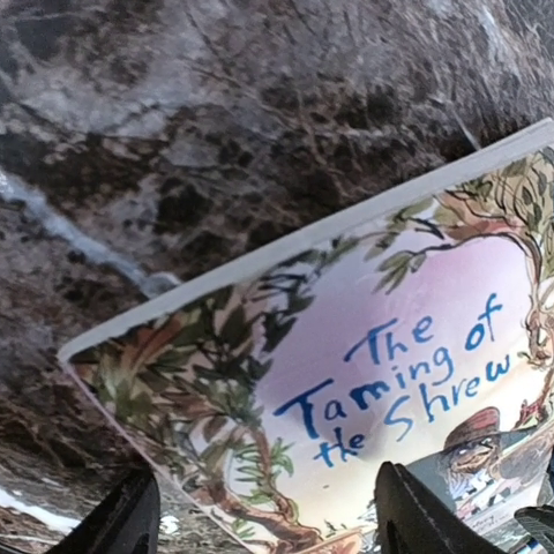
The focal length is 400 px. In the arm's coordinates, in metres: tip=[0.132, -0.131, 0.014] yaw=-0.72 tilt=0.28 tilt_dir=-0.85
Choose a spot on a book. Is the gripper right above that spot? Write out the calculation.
Book: pixel (409, 329)
Going straight down, the gripper lands at: (265, 481)
Gap right in the picture ≈ 0.031 m
Gap up in the picture ≈ 0.043 m
Picture right, in the arm's axes = (cos(yaw), sin(yaw)) = (cos(-0.72), sin(-0.72)) = (0.752, -0.659)
Picture up, in the arm's axes = (-sin(yaw), cos(yaw)) = (0.659, 0.752)
Move = gap right × picture right + gap up × picture up = 0.031 × (0.752, -0.659) + 0.043 × (0.659, 0.752) = (0.052, 0.012) m
Target = tip + move = (0.132, -0.131) + (0.052, 0.012) = (0.184, -0.119) m
Length of the move = √(0.052² + 0.012²) = 0.053 m
Lined up (within 0.02 m)? 0.053 ≥ 0.02, so no
